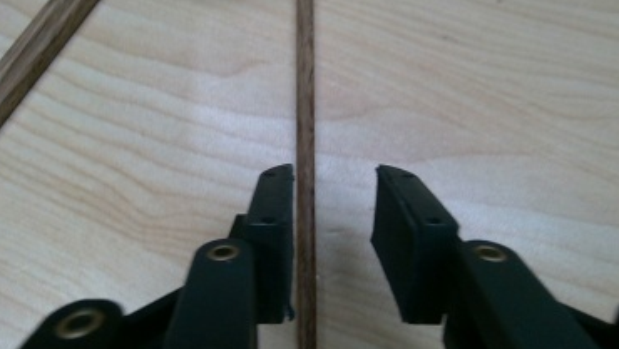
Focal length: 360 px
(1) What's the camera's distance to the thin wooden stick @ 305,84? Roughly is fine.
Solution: 15 centimetres
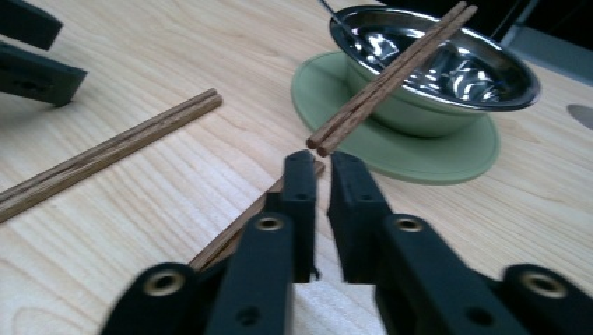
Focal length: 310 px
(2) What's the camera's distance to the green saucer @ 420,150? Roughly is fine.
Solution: 20 centimetres
